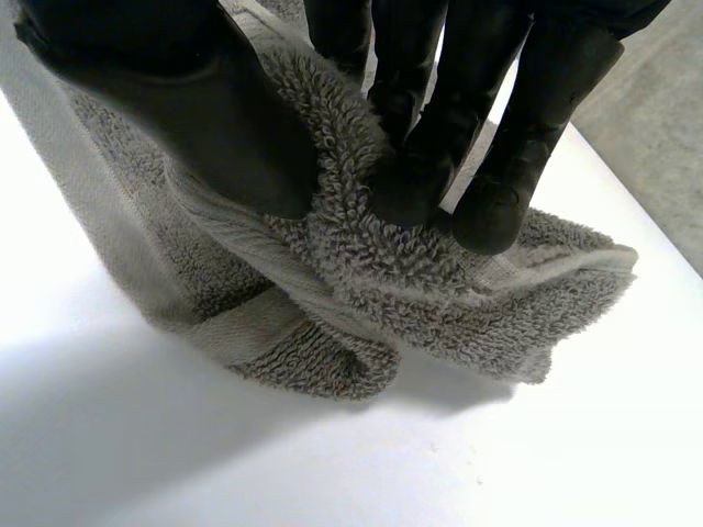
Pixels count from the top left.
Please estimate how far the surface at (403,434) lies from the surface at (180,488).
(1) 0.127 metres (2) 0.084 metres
1
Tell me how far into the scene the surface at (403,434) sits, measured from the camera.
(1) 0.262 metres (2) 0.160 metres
1
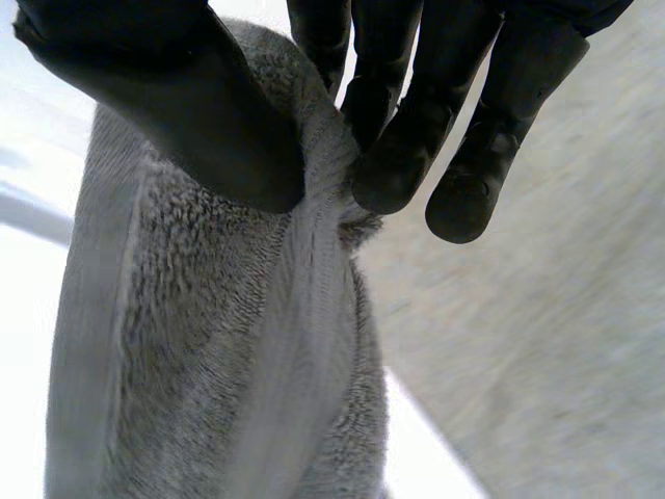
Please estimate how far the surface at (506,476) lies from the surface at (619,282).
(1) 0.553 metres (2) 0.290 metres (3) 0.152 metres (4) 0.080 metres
2
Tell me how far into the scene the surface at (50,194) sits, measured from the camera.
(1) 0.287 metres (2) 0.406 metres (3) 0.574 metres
3
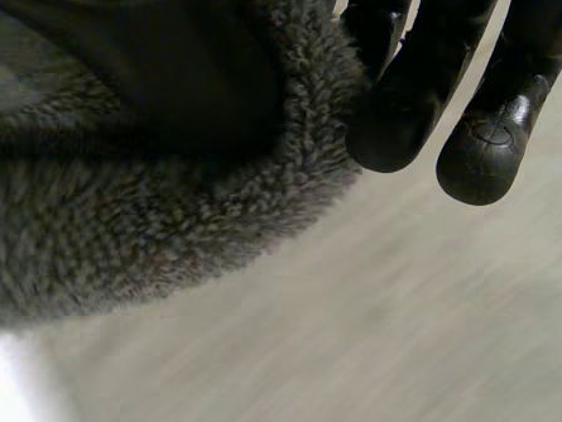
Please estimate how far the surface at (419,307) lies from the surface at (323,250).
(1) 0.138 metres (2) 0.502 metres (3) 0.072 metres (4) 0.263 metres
1
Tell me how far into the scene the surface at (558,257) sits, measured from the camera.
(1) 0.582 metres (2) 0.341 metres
1
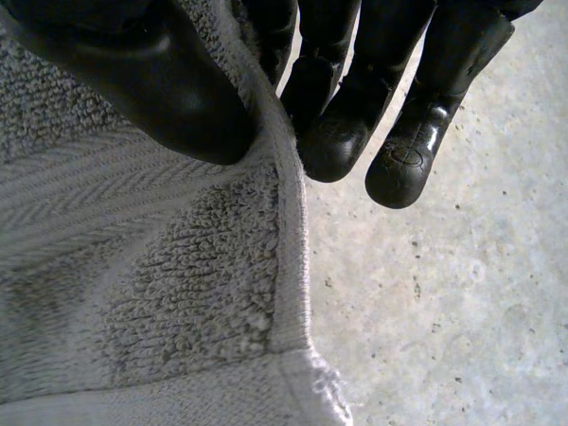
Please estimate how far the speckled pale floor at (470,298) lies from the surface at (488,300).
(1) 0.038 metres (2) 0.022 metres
1
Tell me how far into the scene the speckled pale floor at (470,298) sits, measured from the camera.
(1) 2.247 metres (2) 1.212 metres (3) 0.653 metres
3
